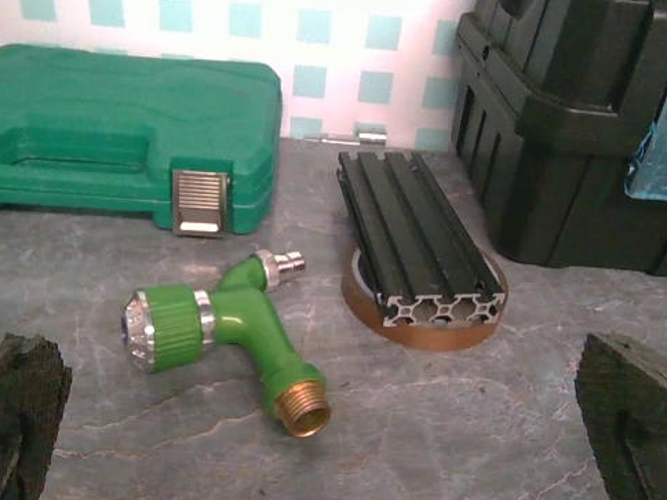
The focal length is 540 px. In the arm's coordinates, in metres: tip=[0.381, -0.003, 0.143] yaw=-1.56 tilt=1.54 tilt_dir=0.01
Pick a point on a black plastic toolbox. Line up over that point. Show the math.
Black plastic toolbox: at (605, 98)
Where the gripper would land: below the picture
Offset right in the picture ≈ 0.146 m
Offset up in the picture ≈ 0.206 m
Picture right, in the arm's axes = (cos(yaw), sin(yaw)) = (cos(-1.56), sin(-1.56)) = (0.011, -1.000)
Picture up, in the arm's axes = (-sin(yaw), cos(yaw)) = (1.000, 0.011)
Move = offset right × picture right + offset up × picture up = 0.146 × (0.011, -1.000) + 0.206 × (1.000, 0.011) = (0.208, -0.144) m
Target = tip + move = (0.381, -0.003) + (0.208, -0.144) = (0.589, -0.147) m
Distance to move = √(0.208² + (-0.144)²) = 0.253 m
Lined up to begin with (within 0.02 m)? 0.253 ≥ 0.02, so no
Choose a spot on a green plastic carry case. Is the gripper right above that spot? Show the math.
Green plastic carry case: at (81, 139)
Where the gripper would land: below the picture
Offset right in the picture ≈ -0.157 m
Offset up in the picture ≈ 0.256 m
Picture right, in the arm's axes = (cos(yaw), sin(yaw)) = (cos(-1.56), sin(-1.56)) = (0.011, -1.000)
Picture up, in the arm's axes = (-sin(yaw), cos(yaw)) = (1.000, 0.011)
Move = offset right × picture right + offset up × picture up = -0.157 × (0.011, -1.000) + 0.256 × (1.000, 0.011) = (0.254, 0.160) m
Target = tip + move = (0.381, -0.003) + (0.254, 0.160) = (0.635, 0.157) m
Distance to move = √(0.254² + 0.160²) = 0.300 m
Lined up (within 0.02 m)? 0.300 ≥ 0.02, so no
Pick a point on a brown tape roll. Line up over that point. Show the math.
Brown tape roll: at (426, 336)
Where the gripper would land: below the picture
Offset right in the picture ≈ 0.057 m
Offset up in the picture ≈ 0.141 m
Picture right, in the arm's axes = (cos(yaw), sin(yaw)) = (cos(-1.56), sin(-1.56)) = (0.011, -1.000)
Picture up, in the arm's axes = (-sin(yaw), cos(yaw)) = (1.000, 0.011)
Move = offset right × picture right + offset up × picture up = 0.057 × (0.011, -1.000) + 0.141 × (1.000, 0.011) = (0.142, -0.055) m
Target = tip + move = (0.381, -0.003) + (0.142, -0.055) = (0.523, -0.058) m
Distance to move = √(0.142² + (-0.055)²) = 0.152 m
Lined up to begin with (within 0.02 m)? 0.152 ≥ 0.02, so no
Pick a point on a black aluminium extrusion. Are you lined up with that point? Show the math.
Black aluminium extrusion: at (419, 243)
Where the gripper would land: below the picture
Offset right in the picture ≈ 0.055 m
Offset up in the picture ≈ 0.183 m
Picture right, in the arm's axes = (cos(yaw), sin(yaw)) = (cos(-1.56), sin(-1.56)) = (0.011, -1.000)
Picture up, in the arm's axes = (-sin(yaw), cos(yaw)) = (1.000, 0.011)
Move = offset right × picture right + offset up × picture up = 0.055 × (0.011, -1.000) + 0.183 × (1.000, 0.011) = (0.184, -0.053) m
Target = tip + move = (0.381, -0.003) + (0.184, -0.053) = (0.565, -0.056) m
Distance to move = √(0.184² + (-0.053)²) = 0.191 m
Lined up (within 0.02 m)? 0.191 ≥ 0.02, so no
